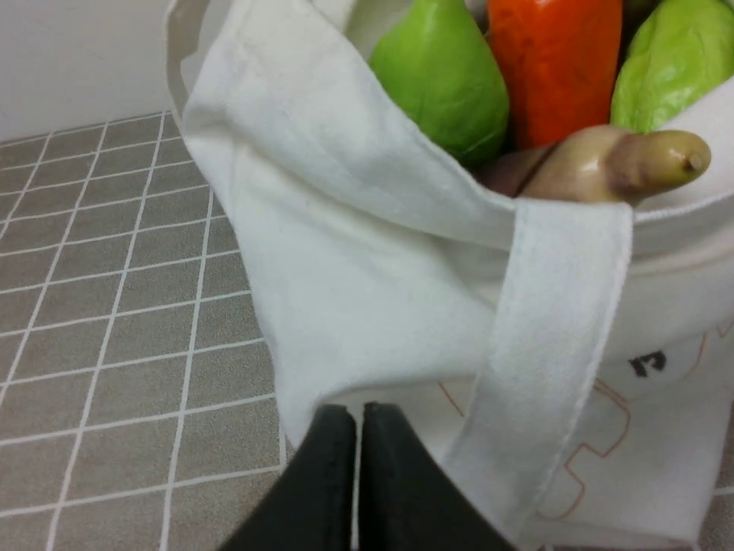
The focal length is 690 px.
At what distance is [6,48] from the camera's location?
516 mm

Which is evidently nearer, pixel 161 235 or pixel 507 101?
pixel 507 101

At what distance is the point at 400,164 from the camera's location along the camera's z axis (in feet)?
0.534

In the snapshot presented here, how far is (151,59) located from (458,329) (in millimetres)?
446

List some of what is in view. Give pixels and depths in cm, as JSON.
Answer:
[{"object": "bag", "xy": [386, 291], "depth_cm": 17.5}]

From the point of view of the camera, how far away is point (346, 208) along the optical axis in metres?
0.182

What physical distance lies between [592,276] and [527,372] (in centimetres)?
2.4

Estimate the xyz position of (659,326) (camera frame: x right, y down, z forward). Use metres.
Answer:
(0.070, 0.012, 0.169)

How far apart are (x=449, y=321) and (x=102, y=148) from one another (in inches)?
17.28

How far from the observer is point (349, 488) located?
0.091 m

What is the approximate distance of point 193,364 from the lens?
1.124 ft

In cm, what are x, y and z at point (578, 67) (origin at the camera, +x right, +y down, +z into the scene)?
(6.4, -6.3, 21.4)

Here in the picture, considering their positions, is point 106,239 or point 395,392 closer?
point 395,392

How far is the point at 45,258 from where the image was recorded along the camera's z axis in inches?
16.88

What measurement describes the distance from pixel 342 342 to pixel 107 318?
9.56 inches

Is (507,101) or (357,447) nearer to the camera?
(357,447)

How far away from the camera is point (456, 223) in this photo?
0.163 metres

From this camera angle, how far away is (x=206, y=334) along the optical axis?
0.358 metres
